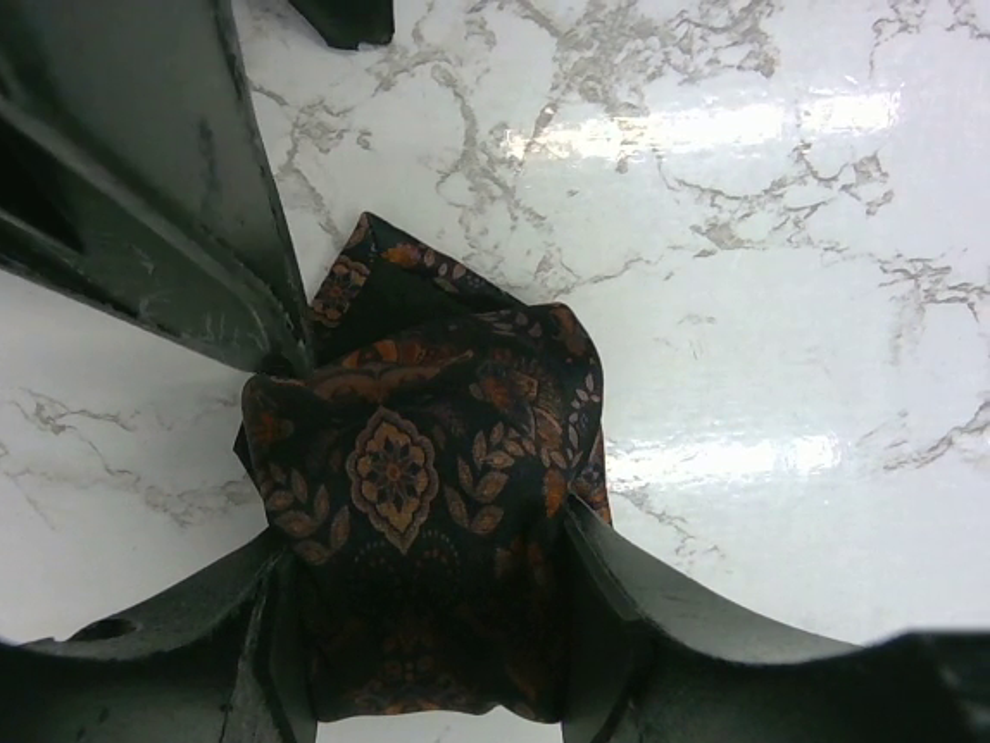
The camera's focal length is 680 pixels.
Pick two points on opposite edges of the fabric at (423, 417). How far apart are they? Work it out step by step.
True span ~ 9.3 cm
Endpoints: (423, 245), (423, 709)
Span in the image = 709 - 245 = 464 px
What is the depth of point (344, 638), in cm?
11.3
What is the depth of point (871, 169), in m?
0.14
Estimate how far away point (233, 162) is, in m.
0.07
